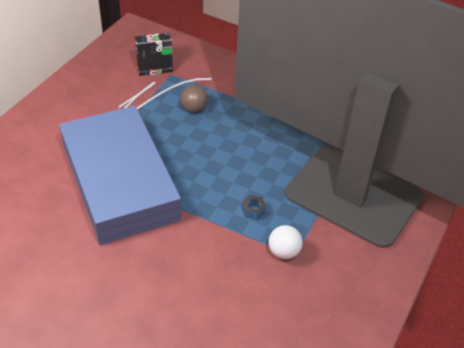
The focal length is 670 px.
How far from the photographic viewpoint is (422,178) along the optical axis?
3.704 ft

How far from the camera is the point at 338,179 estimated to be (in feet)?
3.97

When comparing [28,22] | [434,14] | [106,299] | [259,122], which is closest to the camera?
[434,14]

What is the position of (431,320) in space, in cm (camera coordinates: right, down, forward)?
(64.1, 47.1, 216.5)

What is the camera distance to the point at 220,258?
3.765 ft

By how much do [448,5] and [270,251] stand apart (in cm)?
49.4

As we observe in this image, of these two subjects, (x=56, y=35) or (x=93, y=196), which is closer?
(x=93, y=196)

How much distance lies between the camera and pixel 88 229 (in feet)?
3.87

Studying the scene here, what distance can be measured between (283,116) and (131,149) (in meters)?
0.28

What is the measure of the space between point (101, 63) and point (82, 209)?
422mm

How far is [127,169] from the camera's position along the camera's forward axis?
1.20m

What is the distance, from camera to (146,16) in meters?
3.27

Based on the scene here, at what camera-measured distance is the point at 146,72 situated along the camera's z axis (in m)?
1.47

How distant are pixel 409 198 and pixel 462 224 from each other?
4.303ft

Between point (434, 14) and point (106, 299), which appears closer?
point (434, 14)

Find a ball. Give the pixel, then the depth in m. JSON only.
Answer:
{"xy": [193, 98], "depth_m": 1.355}

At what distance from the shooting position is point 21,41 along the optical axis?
58.60 inches

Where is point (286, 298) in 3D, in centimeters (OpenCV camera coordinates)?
(8.8, 20.2, 109.8)
